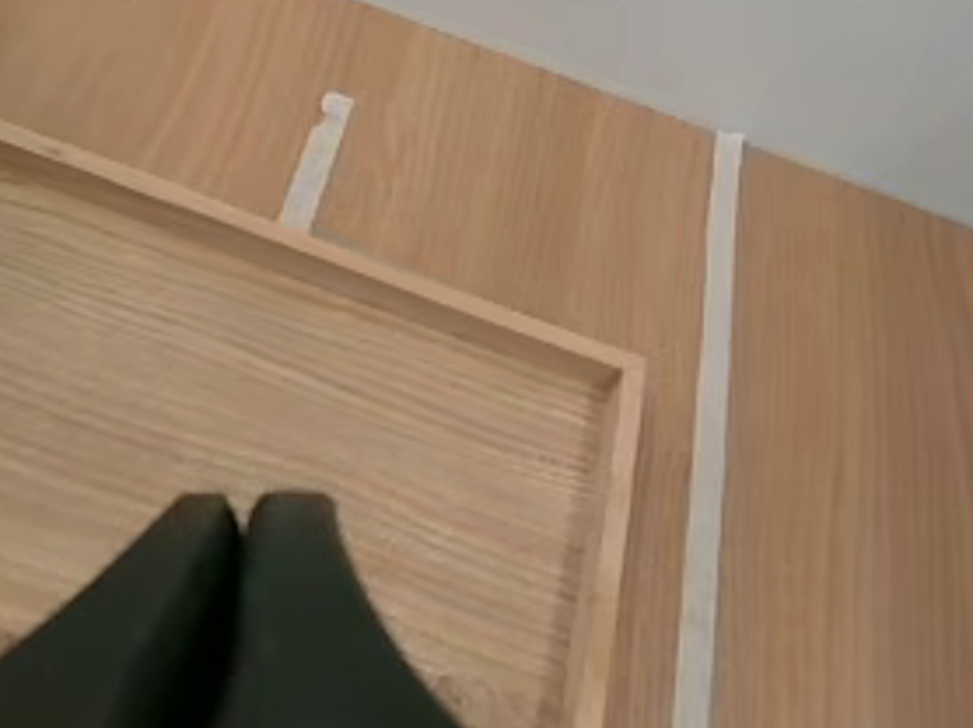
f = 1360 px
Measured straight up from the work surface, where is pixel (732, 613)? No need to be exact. It's 0 centimetres up.
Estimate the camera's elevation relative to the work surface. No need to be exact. The camera is at 38 centimetres.
